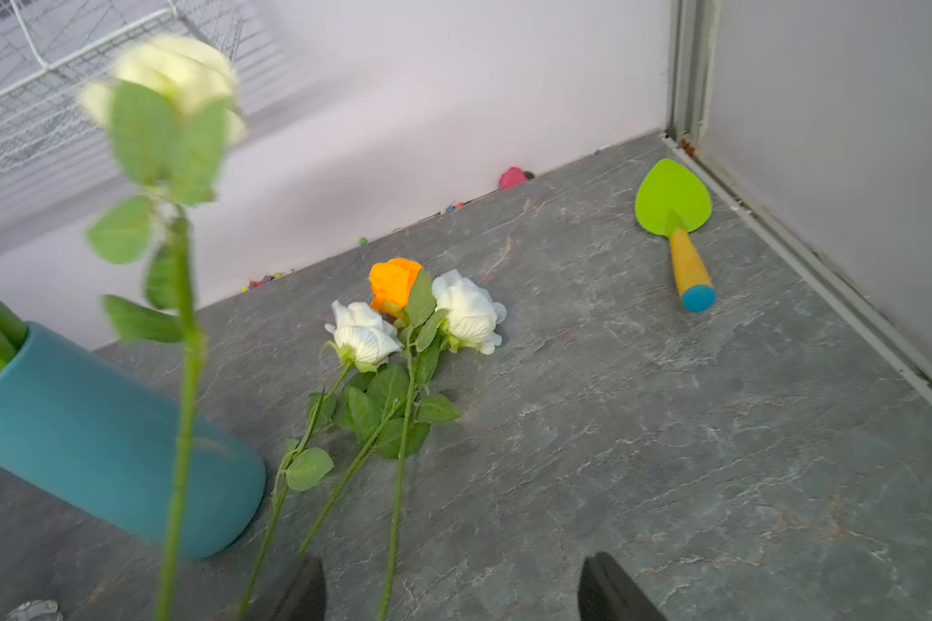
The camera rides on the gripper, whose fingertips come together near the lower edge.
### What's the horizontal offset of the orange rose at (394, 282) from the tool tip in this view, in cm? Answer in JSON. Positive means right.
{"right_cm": -5.8}

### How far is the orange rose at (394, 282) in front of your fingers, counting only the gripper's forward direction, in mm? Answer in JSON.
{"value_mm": 360}

